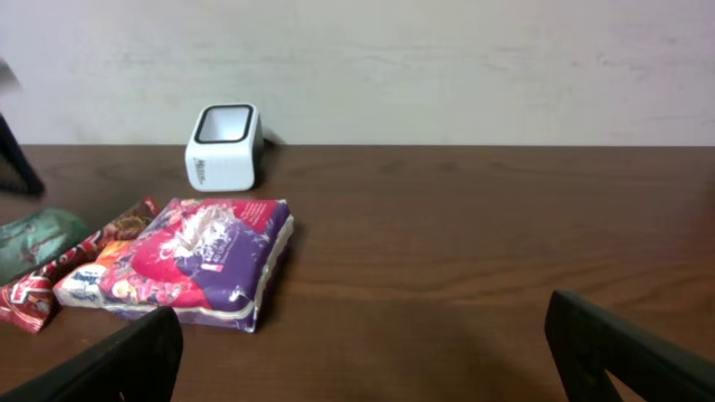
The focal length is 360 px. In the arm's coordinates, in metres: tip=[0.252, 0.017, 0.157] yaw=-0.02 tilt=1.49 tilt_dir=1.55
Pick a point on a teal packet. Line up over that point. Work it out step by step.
Teal packet: pixel (38, 236)
Where the gripper would land: below the image
Gap right in the image ≈ -0.305 m
Gap up in the image ≈ 0.216 m
Image right, in the arm's axes = (cos(yaw), sin(yaw)) = (cos(-0.02), sin(-0.02)) = (1.000, -0.020)
Image up, in the arm's axes = (-sin(yaw), cos(yaw)) = (0.020, 1.000)
Move = gap right · image right + gap up · image up = -0.305 · (1.000, -0.020) + 0.216 · (0.020, 1.000) = (-0.301, 0.222) m
Goal = tip + move = (0.252, 0.017) + (-0.301, 0.222) = (-0.049, 0.239) m
Distance to move = √((-0.301)² + 0.222²) = 0.374 m
Already lined up (within 0.02 m)? 0.374 ≥ 0.02, so no
